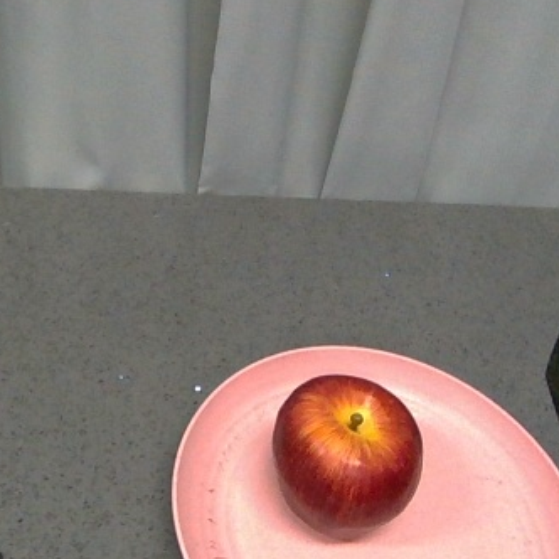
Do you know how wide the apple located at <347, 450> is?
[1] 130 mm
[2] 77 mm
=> [2]
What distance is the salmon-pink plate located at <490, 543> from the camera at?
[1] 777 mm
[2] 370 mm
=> [2]
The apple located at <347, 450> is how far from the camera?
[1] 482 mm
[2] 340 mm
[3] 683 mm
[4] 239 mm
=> [2]
